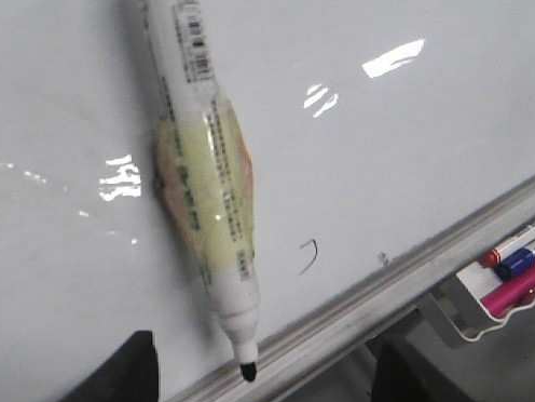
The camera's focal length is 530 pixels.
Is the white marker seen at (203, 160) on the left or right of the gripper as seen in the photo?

Left.

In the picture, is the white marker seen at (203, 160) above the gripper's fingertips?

Yes.

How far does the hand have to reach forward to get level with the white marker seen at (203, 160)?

0.053 metres.

